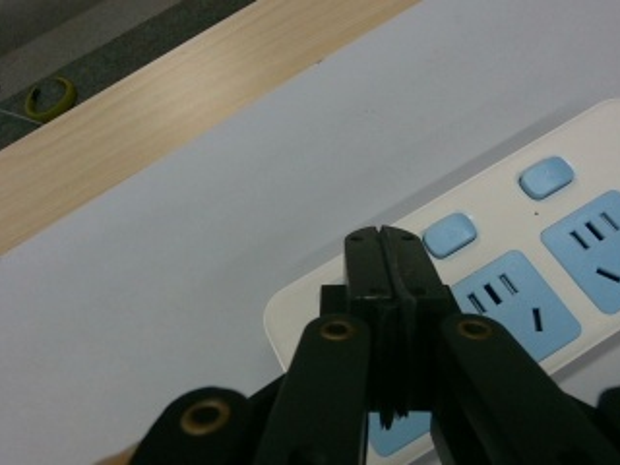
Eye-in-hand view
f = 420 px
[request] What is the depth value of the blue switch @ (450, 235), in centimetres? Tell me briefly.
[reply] The distance from the camera to the blue switch @ (450, 235) is 14.5 cm.
